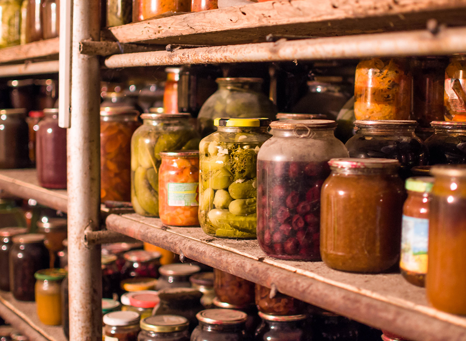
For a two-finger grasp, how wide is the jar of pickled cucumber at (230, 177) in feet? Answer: 0.4ft.
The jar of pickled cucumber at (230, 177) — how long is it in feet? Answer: 0.7ft.
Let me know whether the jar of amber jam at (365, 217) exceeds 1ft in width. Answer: No.
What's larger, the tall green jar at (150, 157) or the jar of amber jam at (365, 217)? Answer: The tall green jar.
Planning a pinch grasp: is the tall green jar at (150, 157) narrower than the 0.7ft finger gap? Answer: Yes.
